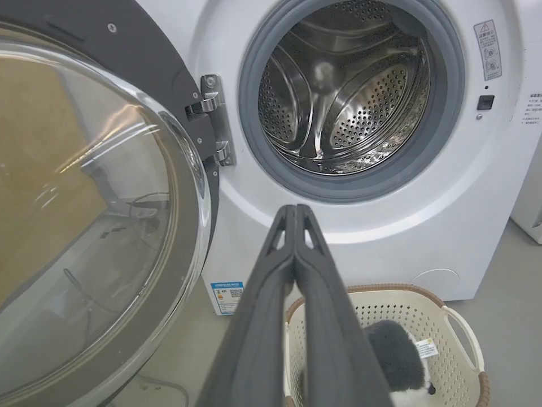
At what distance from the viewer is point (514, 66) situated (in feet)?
1.113

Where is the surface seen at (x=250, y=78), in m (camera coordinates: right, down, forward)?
(-0.029, -0.178, 0.392)

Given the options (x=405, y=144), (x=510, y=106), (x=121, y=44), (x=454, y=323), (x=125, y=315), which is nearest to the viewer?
(x=121, y=44)

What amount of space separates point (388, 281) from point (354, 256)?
11.3cm

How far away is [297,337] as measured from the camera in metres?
0.505

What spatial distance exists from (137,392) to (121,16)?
659 mm

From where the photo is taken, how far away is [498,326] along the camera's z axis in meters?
0.559

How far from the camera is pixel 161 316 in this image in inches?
12.97

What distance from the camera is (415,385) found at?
0.409m

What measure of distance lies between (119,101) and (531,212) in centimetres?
103.0

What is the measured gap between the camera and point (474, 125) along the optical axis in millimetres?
397

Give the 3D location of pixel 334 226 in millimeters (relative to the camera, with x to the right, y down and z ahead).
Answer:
(120, 45, 521)

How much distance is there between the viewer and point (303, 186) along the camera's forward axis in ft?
1.598

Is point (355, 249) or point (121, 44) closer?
point (121, 44)

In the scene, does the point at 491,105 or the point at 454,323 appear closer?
the point at 491,105

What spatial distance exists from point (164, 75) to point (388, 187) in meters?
0.378

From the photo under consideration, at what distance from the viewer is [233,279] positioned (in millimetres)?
594

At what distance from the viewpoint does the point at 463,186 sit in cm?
44.3

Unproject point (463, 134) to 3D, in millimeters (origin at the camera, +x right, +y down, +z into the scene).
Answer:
(309, -111, 408)

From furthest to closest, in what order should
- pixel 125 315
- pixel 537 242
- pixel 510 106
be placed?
pixel 537 242
pixel 510 106
pixel 125 315

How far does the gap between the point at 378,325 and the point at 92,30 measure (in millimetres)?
562

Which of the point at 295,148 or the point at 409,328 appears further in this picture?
the point at 295,148

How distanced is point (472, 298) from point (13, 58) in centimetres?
83.2
